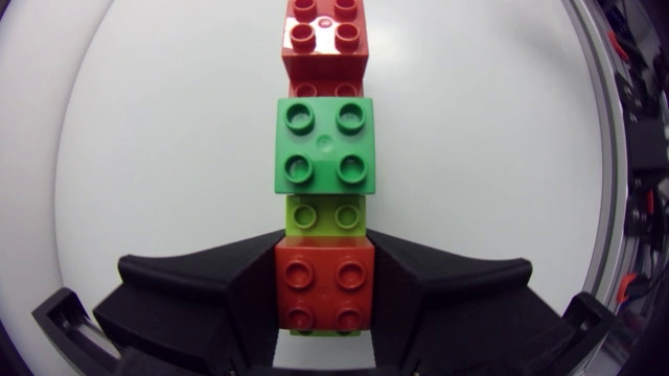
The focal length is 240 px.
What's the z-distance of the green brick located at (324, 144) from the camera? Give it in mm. 78
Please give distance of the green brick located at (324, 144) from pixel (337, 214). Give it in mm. 28
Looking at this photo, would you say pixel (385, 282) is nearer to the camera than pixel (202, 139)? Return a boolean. true
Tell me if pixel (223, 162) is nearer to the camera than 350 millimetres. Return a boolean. true
